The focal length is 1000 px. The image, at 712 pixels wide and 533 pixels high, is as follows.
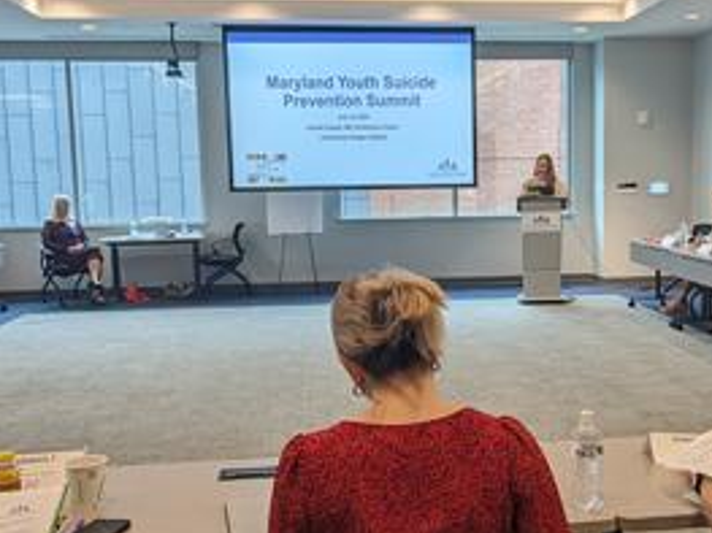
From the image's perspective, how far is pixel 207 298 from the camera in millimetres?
11142

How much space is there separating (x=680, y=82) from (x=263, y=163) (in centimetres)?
478

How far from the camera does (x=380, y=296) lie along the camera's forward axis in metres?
1.73

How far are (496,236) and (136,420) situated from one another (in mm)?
6619

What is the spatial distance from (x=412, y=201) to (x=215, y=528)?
32.4ft

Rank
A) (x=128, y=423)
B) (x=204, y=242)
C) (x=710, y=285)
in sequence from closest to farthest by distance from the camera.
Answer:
1. (x=128, y=423)
2. (x=710, y=285)
3. (x=204, y=242)

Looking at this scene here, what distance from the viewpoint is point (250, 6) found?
9887 mm

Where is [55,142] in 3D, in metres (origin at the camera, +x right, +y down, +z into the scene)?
(-3.28, -1.37, 11.67)

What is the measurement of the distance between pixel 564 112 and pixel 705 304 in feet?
12.8

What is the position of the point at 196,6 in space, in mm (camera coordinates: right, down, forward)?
(-1482, -2471, 9887)

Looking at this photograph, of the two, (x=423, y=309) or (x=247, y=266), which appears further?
(x=247, y=266)

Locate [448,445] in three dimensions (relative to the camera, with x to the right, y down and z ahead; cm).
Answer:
(15, 28, 157)

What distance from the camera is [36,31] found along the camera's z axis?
1055cm

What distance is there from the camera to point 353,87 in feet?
33.6

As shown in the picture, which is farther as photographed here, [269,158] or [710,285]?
[269,158]

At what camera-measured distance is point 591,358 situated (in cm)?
708

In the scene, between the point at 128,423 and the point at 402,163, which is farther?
the point at 402,163

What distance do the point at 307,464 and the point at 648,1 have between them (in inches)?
336

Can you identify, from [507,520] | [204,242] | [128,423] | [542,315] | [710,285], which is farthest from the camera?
[204,242]

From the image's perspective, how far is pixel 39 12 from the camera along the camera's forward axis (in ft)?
32.2

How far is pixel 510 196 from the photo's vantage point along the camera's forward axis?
1178 cm

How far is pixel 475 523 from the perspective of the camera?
5.03ft

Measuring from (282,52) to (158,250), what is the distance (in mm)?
2776
